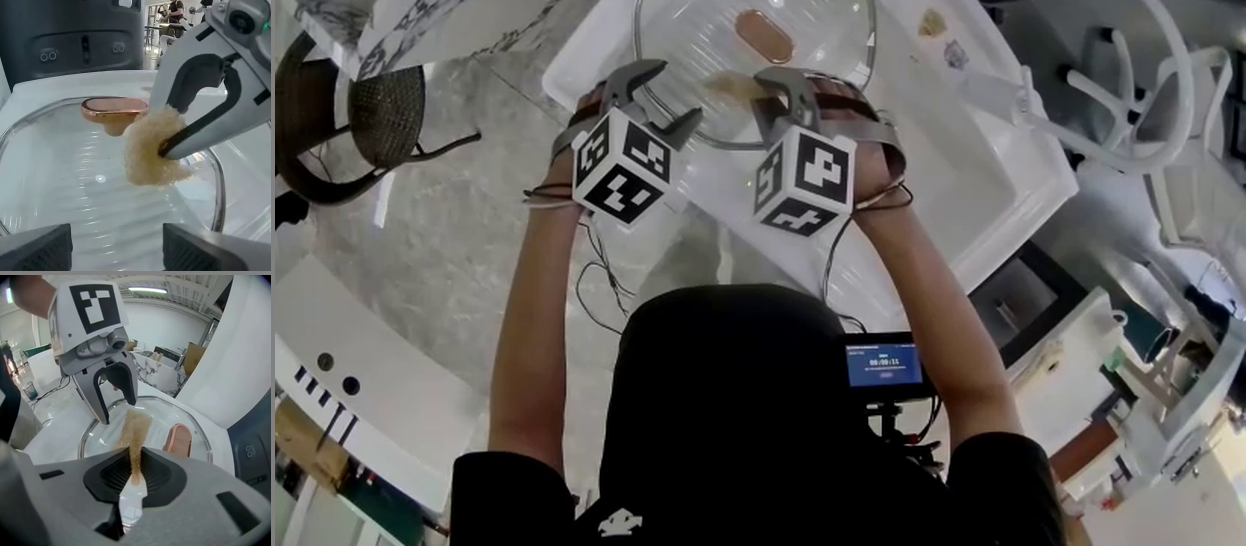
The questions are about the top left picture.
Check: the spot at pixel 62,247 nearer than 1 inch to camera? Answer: no
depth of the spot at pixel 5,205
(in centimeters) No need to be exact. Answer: 11 centimeters
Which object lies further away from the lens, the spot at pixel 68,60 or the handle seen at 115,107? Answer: the spot at pixel 68,60
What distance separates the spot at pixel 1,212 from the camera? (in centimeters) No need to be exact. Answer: 10 centimeters
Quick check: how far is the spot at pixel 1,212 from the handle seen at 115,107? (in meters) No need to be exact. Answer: 0.16 meters
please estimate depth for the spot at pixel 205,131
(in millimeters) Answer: 119 millimeters
